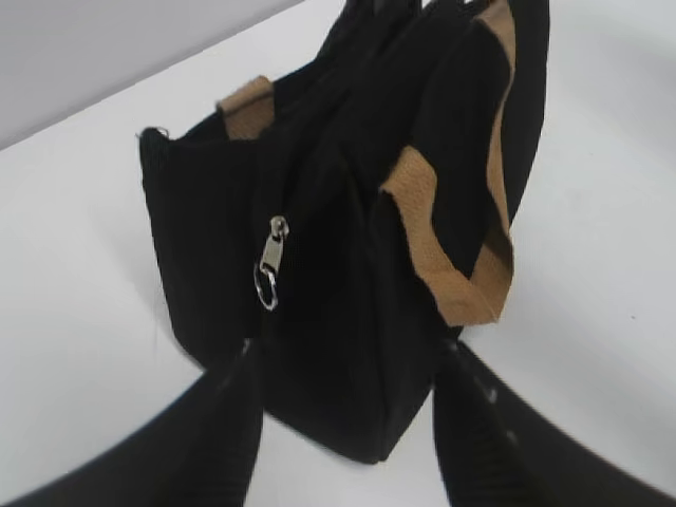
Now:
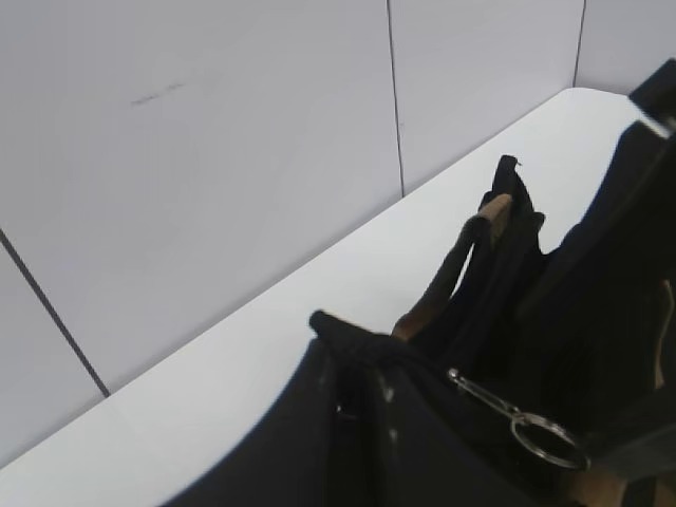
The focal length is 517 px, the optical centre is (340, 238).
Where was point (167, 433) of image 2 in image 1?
[43, 188]
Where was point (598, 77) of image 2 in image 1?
out of view
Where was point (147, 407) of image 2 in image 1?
[21, 163]
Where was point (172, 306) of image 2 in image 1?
[44, 61]
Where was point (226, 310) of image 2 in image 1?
[109, 77]
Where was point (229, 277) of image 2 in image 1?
[111, 39]
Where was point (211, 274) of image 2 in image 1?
[89, 30]
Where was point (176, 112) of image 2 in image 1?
out of view
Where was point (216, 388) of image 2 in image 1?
[96, 151]
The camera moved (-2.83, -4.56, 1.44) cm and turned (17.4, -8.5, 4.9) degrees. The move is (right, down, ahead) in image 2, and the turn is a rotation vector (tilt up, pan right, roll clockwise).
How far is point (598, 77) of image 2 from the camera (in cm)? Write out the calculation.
Same point in image 1: out of view, so can't triangulate
Estimated depth ≈ 71.6 cm
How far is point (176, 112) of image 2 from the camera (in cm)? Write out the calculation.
Same point in image 1: out of view, so can't triangulate
Estimated depth ≈ 37.6 cm
